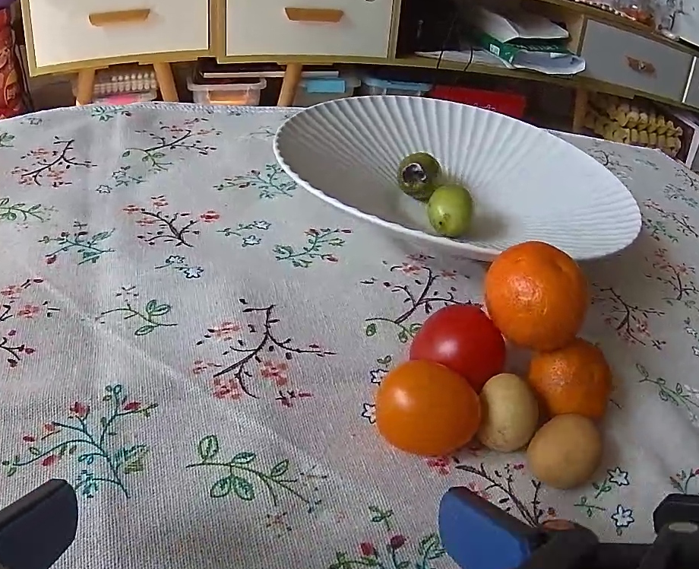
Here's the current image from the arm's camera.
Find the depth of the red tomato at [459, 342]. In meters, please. Estimated at 0.204 meters.
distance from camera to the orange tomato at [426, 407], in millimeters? Depth: 181 millimeters.
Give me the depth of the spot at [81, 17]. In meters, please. That's 0.937 meters.
